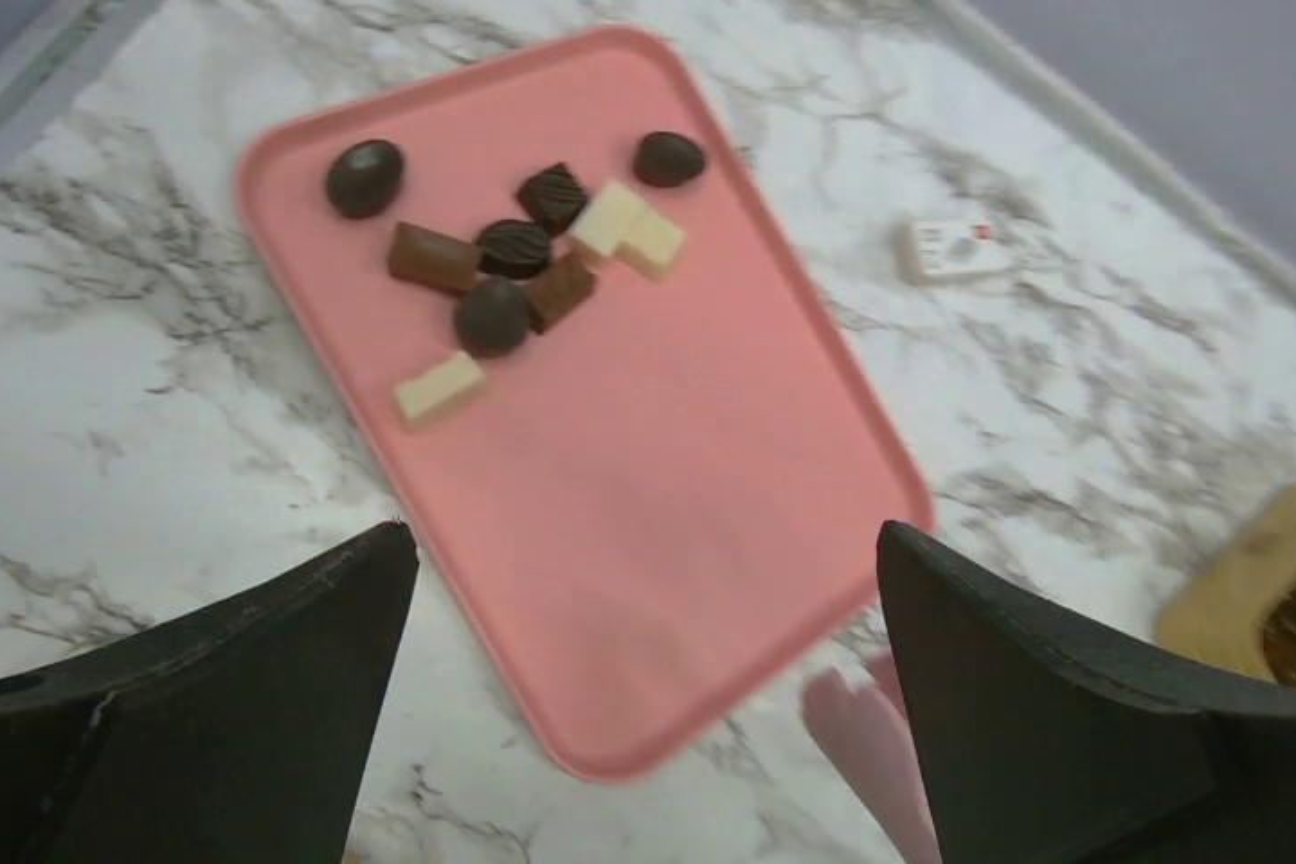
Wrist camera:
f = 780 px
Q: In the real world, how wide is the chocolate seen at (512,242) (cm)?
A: 2.8 cm
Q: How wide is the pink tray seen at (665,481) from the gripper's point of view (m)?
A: Maybe 0.220 m.
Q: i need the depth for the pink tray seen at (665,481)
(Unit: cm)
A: 35.6 cm, roughly.
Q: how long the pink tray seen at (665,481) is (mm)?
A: About 309 mm, I think.
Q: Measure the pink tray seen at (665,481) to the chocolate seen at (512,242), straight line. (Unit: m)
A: Approximately 0.125 m.
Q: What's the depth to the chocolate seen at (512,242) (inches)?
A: 13.3 in, roughly.
